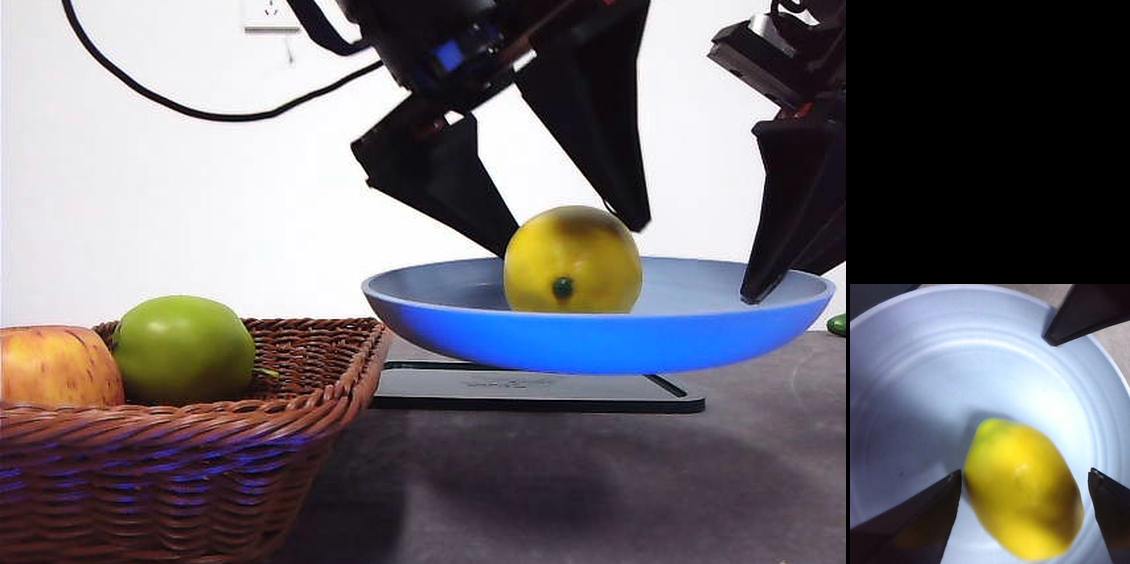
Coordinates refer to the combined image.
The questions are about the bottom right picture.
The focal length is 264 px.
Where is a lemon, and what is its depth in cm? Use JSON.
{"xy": [1021, 497], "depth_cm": 12.4}
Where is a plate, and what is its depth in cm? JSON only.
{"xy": [905, 371], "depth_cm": 19.5}
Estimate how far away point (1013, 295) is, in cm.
18.2
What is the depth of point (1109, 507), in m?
0.11
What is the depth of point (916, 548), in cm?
8.8
